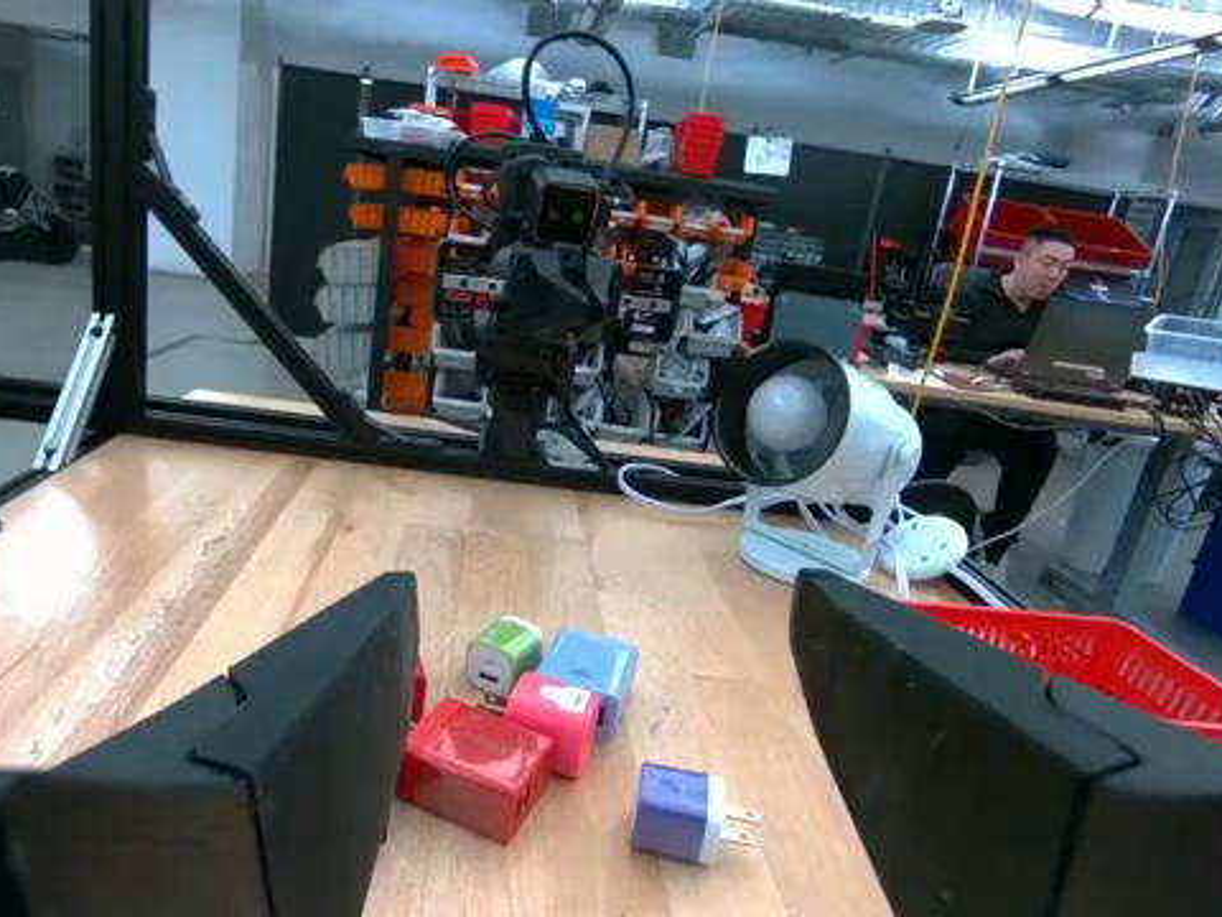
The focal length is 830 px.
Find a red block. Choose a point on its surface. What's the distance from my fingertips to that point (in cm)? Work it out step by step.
Where the fingertips would meet: pixel (603, 599), depth ≈ 10.9 cm
Red block: pixel (477, 760), depth ≈ 33.5 cm
Forward = object depth - fingertip depth = 33.5 - 10.9 = 22.6 cm
Right of the fingertips ≈ -2.9 cm
Down from the fingertips ≈ 10.4 cm
Total distance = sqrt(forward^2 + right^2 + down^2) = sqrt(22.6^2 + (-2.9)^2 + 10.4^2) = 25.0 cm
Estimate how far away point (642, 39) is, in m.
4.396
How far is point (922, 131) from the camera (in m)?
4.368
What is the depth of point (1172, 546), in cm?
271.0
